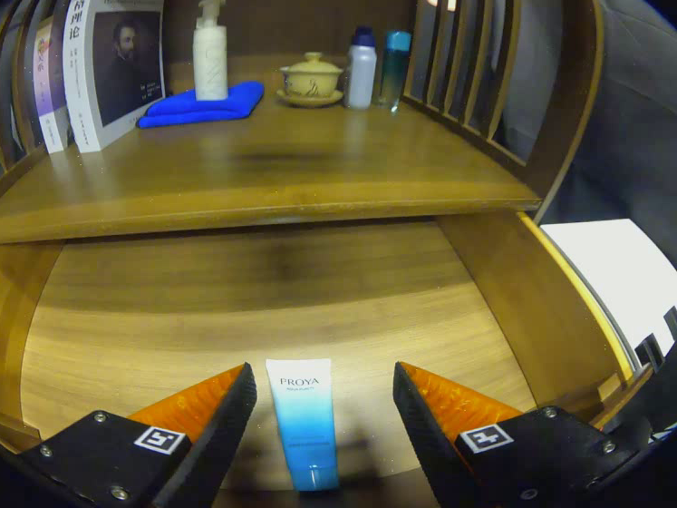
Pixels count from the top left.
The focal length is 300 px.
How far away from the viewer does point (178, 318) sit? No need to be exact. Reply in plain English.
Answer:
From the look of it, point (178, 318) is 226 mm from the camera.
How far away from the viewer does point (176, 290) sit? No need to be exact. Reply in plain English.
Answer:
From the look of it, point (176, 290) is 247 mm from the camera.
How far away from the viewer does point (182, 314) sit? No need to be exact. Reply in plain English.
Answer:
From the look of it, point (182, 314) is 230 mm from the camera.
How far away from the viewer does point (285, 159) sit? No need to be exact. Reply in plain English.
Answer:
From the look of it, point (285, 159) is 210 mm from the camera.
How far away from the viewer does point (150, 72) sit? No need to be exact. Reply in plain English.
Answer:
From the look of it, point (150, 72) is 254 mm from the camera.
How far away from the viewer does point (487, 402) sit? No need to be exact. Reply in plain English.
Answer:
From the look of it, point (487, 402) is 96 mm from the camera.
Depth of point (365, 78) from the viewer? No need to be exact. Reply in plain English.
Answer:
In this image, the depth of point (365, 78) is roughly 302 mm.
What is the direct line distance between point (178, 318) and point (176, 290)? No need to be exact. Reply in plain English.
Answer:
Measured point to point, point (178, 318) and point (176, 290) are 35 mm apart.
